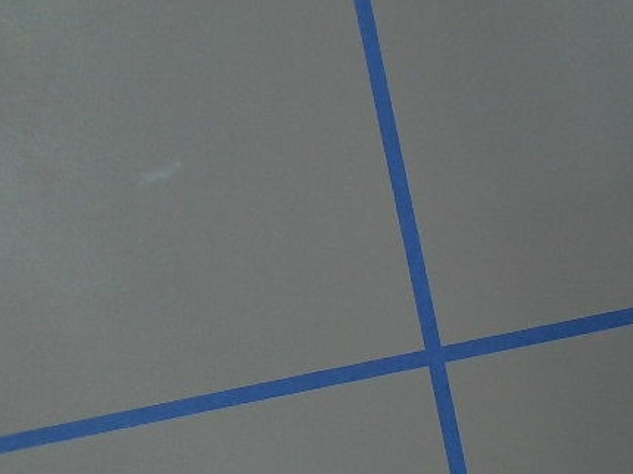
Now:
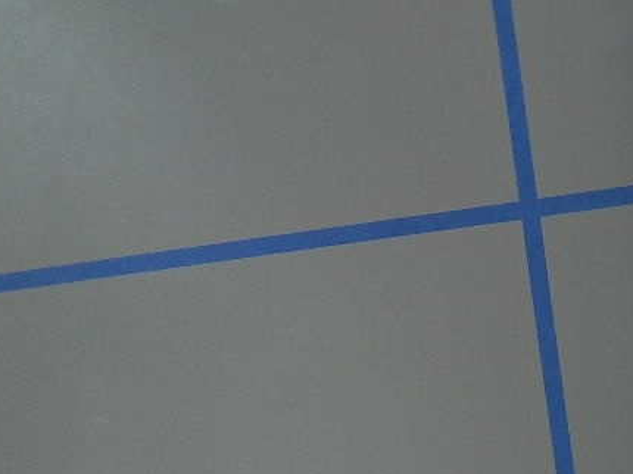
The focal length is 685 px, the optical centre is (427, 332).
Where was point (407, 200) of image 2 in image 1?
[324, 355]
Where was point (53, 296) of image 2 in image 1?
out of view
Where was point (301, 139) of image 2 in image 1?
[224, 305]
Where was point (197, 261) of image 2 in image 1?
[133, 422]
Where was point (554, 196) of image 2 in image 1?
[455, 343]
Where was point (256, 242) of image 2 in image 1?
[188, 401]
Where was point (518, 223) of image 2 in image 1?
[425, 368]
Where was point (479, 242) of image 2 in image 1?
[391, 388]
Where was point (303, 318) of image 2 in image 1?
[235, 468]
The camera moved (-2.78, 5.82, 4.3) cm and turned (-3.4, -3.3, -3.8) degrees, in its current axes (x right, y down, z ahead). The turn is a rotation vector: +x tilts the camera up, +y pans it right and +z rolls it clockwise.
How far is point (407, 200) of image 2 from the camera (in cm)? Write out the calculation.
In image 1: (324, 355)
Lens distortion: small
Corrected for the turn = (324, 355) rotated by (3.4, 3.3, 3.8) degrees = (364, 309)
Disparity in y = 309 - 200 = 109 px
Pixels from centre = 309 - 332 = -23 px
Depth = (focal length * move down - pixels from centre * move ahead) / disparity = (685 * 5.82 - (-23) * 4.3) / 109 = (3986.7 - (-98.9)) / 109 = 4085.6 / 109 = 37.5 cm
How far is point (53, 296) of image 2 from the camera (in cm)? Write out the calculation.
In image 1: out of view, so can't triangulate
Estimated depth ≈ 38.6 cm
